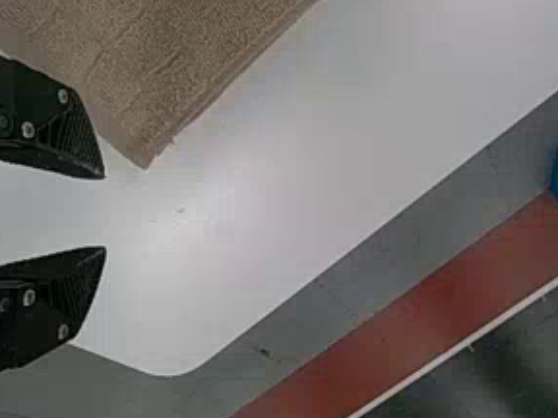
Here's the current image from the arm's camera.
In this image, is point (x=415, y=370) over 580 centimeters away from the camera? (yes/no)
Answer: no
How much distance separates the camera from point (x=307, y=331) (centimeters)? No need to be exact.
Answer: roughly 195 centimeters
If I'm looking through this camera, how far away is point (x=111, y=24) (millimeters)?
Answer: roughly 214 millimeters
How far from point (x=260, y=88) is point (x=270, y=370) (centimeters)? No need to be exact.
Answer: roughly 197 centimeters
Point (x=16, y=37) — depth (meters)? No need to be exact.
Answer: roughly 0.20 meters
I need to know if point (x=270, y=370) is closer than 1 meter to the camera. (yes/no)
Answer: no
